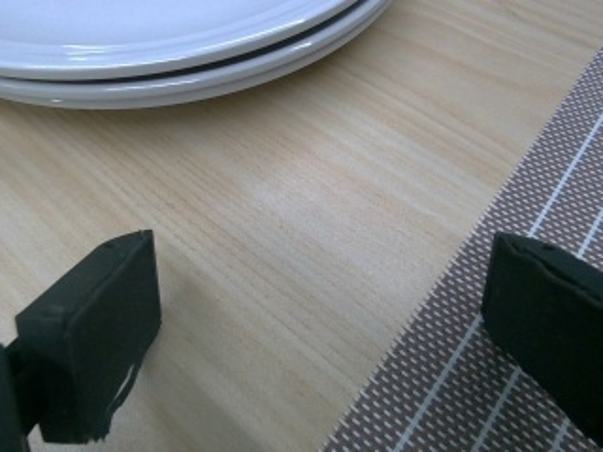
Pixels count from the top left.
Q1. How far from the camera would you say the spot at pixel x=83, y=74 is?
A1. 102mm

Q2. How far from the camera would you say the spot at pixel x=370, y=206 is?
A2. 120mm

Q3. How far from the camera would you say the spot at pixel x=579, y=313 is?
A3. 67mm

